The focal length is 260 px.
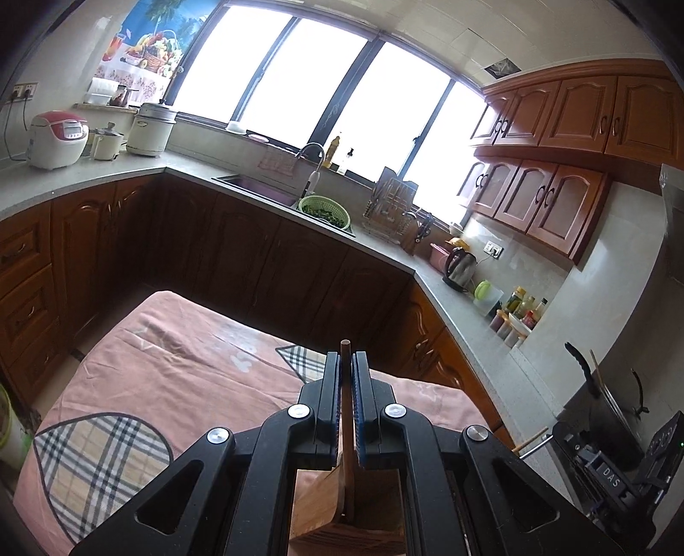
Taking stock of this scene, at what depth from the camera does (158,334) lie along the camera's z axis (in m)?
0.350

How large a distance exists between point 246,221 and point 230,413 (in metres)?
1.105

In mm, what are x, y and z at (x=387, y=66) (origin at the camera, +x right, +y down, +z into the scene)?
(338, -1731, 1477)

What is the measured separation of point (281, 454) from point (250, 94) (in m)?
2.199

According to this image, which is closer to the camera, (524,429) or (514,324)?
(524,429)

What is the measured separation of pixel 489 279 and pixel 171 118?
7.278ft

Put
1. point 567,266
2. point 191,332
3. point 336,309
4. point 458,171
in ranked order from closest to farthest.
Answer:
1. point 191,332
2. point 567,266
3. point 336,309
4. point 458,171

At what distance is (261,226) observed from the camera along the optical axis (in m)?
1.247

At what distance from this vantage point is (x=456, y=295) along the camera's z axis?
1.399 metres

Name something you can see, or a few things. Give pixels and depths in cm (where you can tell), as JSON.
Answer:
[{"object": "kettle", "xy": [460, 267], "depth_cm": 154.3}, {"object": "green colander", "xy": [323, 209], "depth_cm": 153.3}, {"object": "dark brown wooden chopstick", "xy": [346, 410]}, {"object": "open wooden utensil holder", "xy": [367, 504]}, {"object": "pink cloth", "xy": [192, 376], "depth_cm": 32.5}]

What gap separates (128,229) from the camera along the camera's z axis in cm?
102.0

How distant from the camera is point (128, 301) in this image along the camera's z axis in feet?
3.925

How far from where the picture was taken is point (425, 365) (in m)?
1.055

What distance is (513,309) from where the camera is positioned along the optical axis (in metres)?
1.248

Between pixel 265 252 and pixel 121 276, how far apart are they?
2.896ft

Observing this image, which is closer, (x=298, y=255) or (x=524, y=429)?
(x=524, y=429)

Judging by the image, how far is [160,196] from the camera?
1120 millimetres

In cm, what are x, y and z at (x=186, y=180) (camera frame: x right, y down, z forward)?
(-80.0, -57.1, 110.9)
